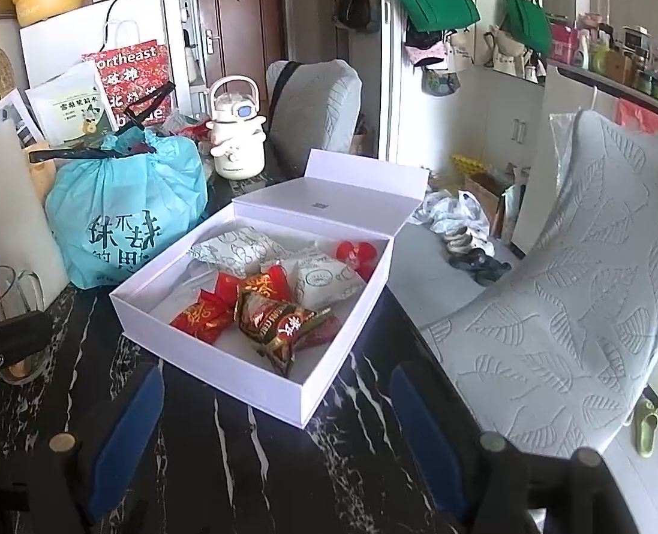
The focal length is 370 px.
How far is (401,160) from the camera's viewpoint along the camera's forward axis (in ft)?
7.209

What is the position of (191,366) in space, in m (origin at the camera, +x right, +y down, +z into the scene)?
(-0.125, 0.093, 0.315)

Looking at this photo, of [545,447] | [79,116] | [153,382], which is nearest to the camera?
[153,382]

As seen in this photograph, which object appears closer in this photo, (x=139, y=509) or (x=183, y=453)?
(x=139, y=509)

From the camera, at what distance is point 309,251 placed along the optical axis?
40.9cm

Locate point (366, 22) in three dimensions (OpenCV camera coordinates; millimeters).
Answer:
(272, -1440, 1837)

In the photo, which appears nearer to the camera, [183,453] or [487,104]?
[183,453]

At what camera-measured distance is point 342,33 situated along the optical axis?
2616mm

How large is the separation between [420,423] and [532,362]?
72.2 centimetres

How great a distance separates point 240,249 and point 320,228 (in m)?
0.103

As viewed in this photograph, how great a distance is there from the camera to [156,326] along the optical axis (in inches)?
12.01

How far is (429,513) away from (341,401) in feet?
0.423

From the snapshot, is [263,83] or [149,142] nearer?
[149,142]

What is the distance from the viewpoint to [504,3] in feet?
5.702

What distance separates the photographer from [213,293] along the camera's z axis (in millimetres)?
372

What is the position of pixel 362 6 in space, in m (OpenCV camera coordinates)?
(0.258, -1.539, 1.792)

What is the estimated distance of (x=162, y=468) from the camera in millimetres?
244

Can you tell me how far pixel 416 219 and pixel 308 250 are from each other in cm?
173.5

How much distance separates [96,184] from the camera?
343 mm

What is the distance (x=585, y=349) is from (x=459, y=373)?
30.7cm

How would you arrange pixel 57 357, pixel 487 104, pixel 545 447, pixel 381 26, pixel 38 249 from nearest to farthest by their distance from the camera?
pixel 57 357
pixel 38 249
pixel 545 447
pixel 381 26
pixel 487 104

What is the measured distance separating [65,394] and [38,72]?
1.024m

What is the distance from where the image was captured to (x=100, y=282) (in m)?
0.404
